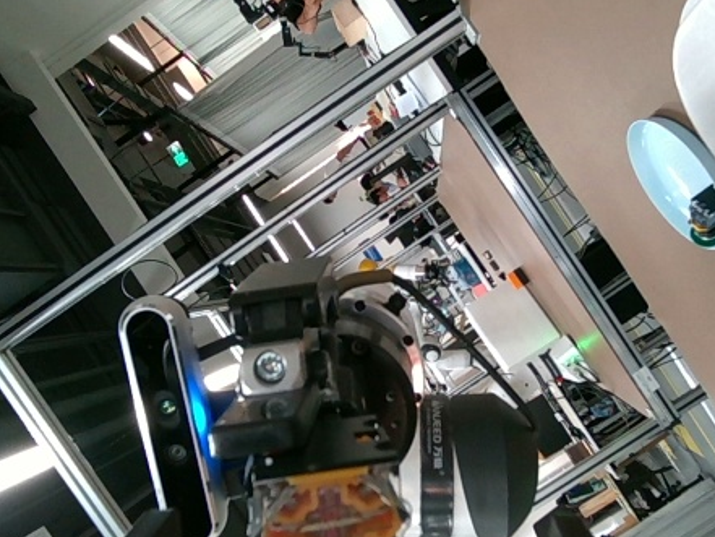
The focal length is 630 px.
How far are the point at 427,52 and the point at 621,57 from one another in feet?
1.959

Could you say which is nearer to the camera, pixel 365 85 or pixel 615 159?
pixel 615 159

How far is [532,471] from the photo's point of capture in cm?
37.0

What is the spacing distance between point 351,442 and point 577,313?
190.4 cm

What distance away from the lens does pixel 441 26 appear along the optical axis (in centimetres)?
122.9

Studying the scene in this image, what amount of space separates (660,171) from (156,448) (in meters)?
0.669

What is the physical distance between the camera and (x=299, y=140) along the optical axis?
1.282 meters

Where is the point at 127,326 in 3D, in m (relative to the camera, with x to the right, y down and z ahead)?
(-0.099, 0.026, 0.280)

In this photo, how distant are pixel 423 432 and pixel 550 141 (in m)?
0.911

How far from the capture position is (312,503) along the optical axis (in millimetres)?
164

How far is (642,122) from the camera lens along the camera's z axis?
70.8 cm

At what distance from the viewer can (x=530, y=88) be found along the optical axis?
108.2 cm

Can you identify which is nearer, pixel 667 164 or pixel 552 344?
pixel 667 164

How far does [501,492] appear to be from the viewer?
36.0 cm

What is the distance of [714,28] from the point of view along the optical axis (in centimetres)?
26.4

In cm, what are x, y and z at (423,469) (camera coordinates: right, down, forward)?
(3.9, 11.9, 36.3)

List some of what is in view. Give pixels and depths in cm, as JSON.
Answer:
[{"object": "blue plate", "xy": [665, 151], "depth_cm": 70.2}]

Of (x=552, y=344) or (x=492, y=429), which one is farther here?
(x=552, y=344)
